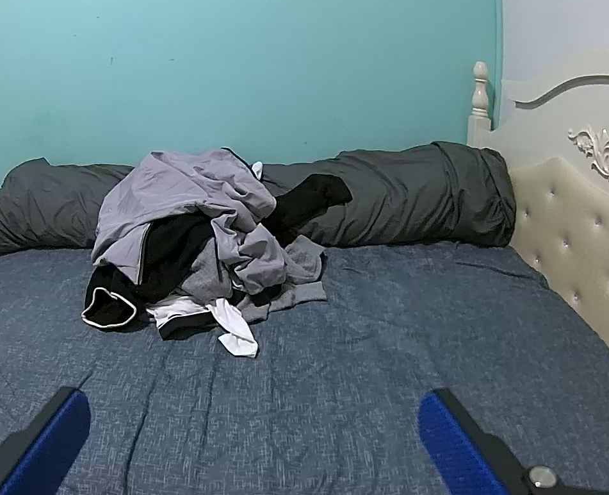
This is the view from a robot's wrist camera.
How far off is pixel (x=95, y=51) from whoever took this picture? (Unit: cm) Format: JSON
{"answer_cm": 112.0}
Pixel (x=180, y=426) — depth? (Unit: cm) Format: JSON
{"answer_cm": 56.1}
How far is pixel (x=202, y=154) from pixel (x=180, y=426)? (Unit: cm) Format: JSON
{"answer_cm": 95.6}
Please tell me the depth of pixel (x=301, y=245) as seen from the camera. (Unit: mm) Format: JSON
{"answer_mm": 1045}
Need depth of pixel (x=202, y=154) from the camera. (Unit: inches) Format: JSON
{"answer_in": 50.7}
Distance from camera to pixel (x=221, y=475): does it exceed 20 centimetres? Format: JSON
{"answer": true}
